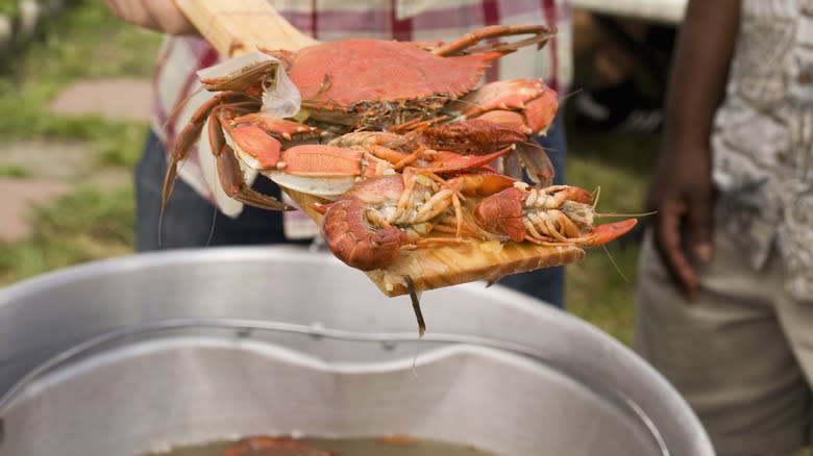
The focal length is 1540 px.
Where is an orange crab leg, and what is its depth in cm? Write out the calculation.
Location: (191, 140)
Opposite edges: (161, 210), (224, 92)
Size in the image = √((224 - 161)² + (210 - 92)²) = 134 px
Physical size ≈ 8.8 cm
Depth = focal length × physical size / size in the image = 1540 × 8.8 / 134 = 101.1 cm
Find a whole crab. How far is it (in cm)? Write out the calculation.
Location: (371, 103)
Opposite edges: (180, 134), (552, 91)
Size in the image = √((552 - 180)² + (134 - 91)²) = 374 px
Physical size ≈ 23.3 cm
Depth = focal length × physical size / size in the image = 1540 × 23.3 / 374 = 95.9 cm
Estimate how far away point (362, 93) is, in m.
0.941
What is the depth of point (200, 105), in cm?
100.9
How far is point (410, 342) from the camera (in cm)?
119.1
